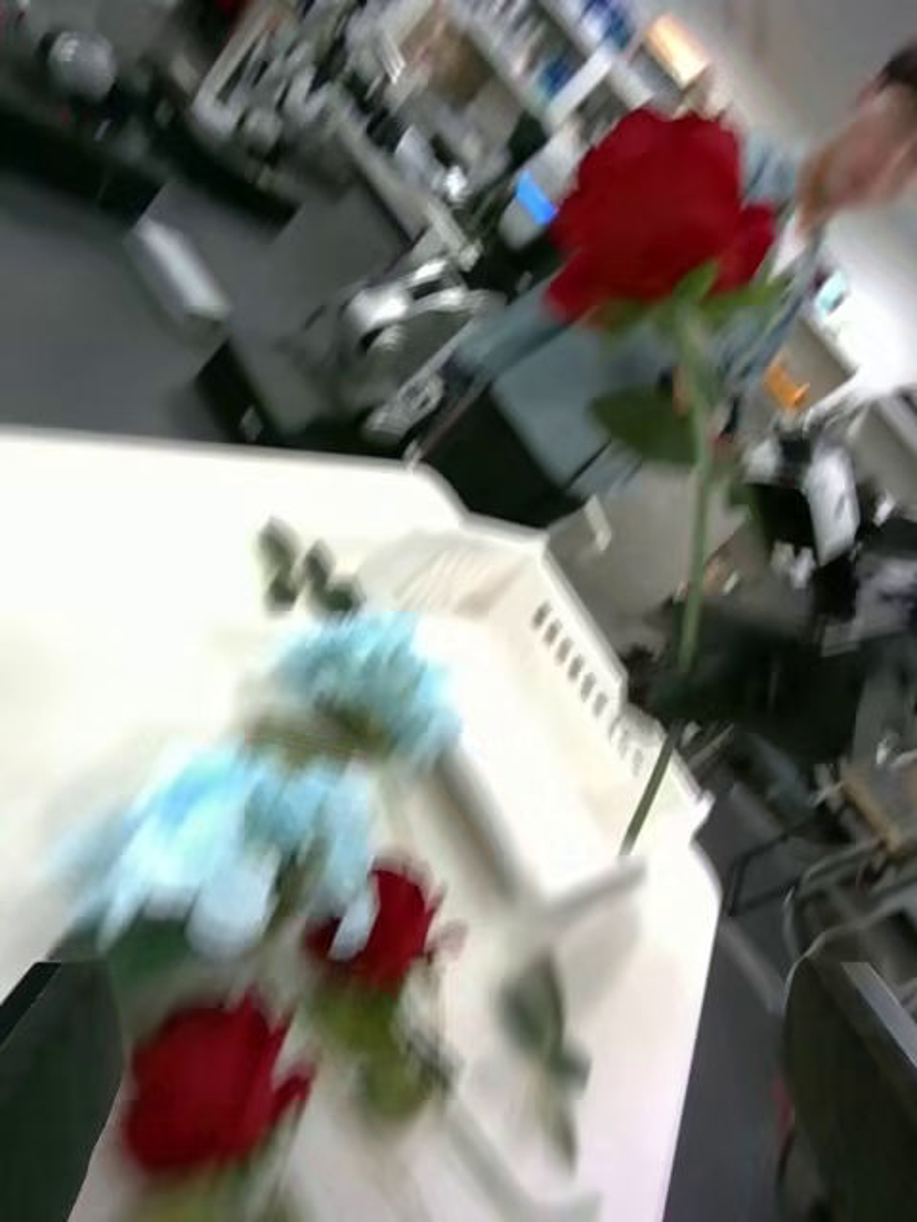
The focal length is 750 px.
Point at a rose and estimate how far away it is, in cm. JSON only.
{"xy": [199, 1089], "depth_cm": 31.1}
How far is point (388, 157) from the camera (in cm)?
210.2
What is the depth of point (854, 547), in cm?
34.7
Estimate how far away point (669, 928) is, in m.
0.835
